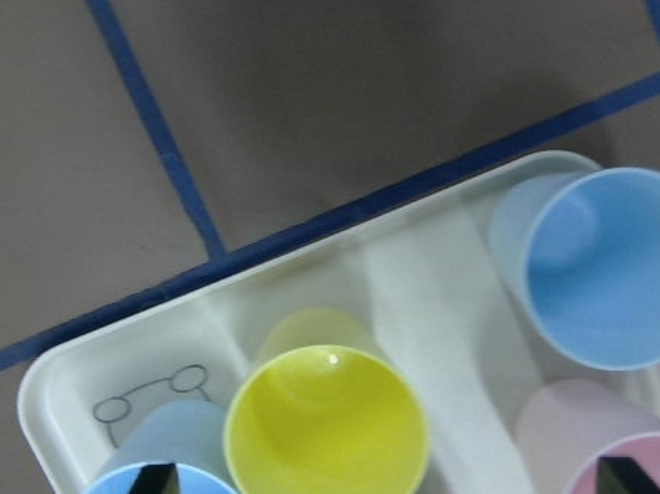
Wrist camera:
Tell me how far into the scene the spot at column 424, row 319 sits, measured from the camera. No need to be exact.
~30 cm.
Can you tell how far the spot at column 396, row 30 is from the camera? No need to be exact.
~28 cm.
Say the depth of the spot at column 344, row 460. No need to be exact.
~28 cm.
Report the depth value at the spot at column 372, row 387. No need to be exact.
~29 cm.
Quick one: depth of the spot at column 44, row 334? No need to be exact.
~29 cm.
